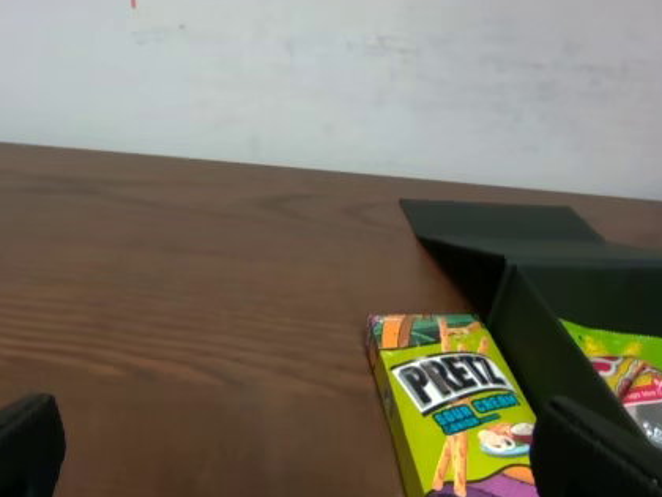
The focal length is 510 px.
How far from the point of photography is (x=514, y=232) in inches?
21.03

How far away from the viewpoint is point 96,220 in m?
0.470

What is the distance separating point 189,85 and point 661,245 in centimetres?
53.6

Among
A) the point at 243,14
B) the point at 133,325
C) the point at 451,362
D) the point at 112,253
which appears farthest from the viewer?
the point at 243,14

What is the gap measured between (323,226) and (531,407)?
0.262 meters

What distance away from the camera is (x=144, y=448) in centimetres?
27.5

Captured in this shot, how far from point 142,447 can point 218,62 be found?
434 mm

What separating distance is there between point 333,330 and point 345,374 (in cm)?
4.4

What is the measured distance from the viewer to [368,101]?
592 millimetres

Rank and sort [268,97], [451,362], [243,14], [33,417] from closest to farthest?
[33,417] → [451,362] → [243,14] → [268,97]

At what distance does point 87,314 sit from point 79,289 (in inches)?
1.31

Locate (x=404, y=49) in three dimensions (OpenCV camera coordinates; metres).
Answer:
(0.079, -0.218, 0.563)

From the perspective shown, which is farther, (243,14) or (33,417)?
(243,14)

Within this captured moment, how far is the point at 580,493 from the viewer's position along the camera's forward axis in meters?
0.084

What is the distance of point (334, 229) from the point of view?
50.4 cm

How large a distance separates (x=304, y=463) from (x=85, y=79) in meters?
0.513

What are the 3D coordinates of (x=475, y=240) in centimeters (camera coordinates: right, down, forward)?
(14.0, -0.8, 51.3)

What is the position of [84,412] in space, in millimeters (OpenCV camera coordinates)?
(-144, 96, 289)

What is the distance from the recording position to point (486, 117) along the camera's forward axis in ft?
1.971

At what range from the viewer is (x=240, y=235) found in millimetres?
476

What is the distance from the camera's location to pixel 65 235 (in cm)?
44.3

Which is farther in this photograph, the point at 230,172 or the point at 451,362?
the point at 230,172
